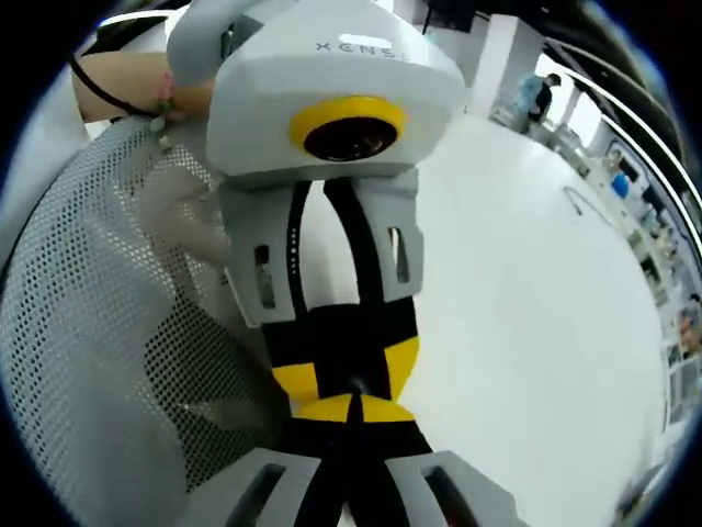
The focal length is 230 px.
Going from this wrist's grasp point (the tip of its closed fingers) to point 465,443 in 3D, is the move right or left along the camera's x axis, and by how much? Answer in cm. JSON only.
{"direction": "right", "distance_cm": 6.9}

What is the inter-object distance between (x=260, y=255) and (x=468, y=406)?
16.6cm

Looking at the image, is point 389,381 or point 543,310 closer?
point 389,381

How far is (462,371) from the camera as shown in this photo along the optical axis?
5.93 inches

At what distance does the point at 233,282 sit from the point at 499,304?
21.0 cm

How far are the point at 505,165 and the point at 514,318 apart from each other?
0.367 m

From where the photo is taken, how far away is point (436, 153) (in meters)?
0.323

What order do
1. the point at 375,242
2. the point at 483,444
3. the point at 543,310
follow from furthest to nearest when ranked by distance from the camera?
the point at 543,310 → the point at 483,444 → the point at 375,242

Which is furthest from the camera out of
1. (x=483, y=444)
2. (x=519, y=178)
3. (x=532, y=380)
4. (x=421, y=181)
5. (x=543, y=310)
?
(x=519, y=178)

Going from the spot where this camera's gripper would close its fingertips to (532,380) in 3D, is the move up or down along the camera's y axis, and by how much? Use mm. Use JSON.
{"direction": "down", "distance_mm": 31}

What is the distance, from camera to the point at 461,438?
0.407ft

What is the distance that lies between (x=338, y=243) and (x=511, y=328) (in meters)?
0.176

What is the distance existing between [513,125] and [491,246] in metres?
3.328

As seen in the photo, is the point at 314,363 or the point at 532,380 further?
the point at 532,380

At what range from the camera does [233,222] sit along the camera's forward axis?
8.0 centimetres

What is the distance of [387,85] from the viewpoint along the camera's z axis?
0.107 feet

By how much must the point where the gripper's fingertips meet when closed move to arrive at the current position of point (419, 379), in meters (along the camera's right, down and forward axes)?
(0.035, 0.012, 0.019)

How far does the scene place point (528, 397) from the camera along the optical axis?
138 millimetres

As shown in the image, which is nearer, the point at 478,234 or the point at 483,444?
the point at 483,444

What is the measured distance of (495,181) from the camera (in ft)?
1.000

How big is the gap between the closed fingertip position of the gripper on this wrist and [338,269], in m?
0.091

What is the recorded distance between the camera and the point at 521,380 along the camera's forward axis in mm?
147

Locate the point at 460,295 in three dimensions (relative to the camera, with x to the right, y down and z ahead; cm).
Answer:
(9.2, 1.1, 18.4)

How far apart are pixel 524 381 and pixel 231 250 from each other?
9.01 inches

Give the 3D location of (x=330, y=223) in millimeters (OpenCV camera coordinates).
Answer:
(-20, -56, 212)

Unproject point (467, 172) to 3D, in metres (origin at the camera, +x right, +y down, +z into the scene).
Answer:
(0.181, -0.172, 0.302)

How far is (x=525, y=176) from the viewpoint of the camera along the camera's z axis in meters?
0.354
